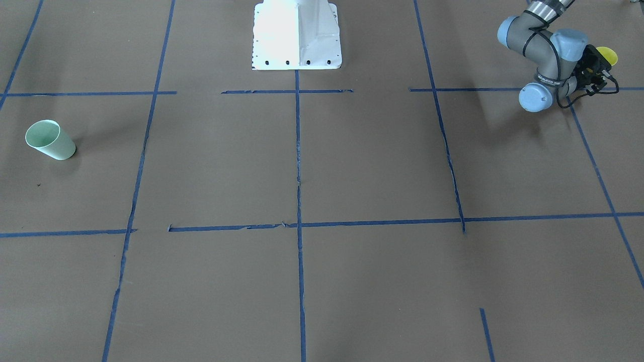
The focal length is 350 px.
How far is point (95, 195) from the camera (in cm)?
84.3
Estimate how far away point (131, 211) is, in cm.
83.3
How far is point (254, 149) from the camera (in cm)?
91.6
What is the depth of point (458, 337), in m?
0.75
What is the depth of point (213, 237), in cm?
81.2
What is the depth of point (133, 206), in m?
0.84
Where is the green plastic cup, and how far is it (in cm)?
(46, 136), 85.0 cm
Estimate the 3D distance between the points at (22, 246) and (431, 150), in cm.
101.0
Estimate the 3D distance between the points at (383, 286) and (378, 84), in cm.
57.5
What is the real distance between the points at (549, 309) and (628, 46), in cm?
94.8
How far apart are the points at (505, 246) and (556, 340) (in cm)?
21.7
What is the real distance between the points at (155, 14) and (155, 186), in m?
0.60
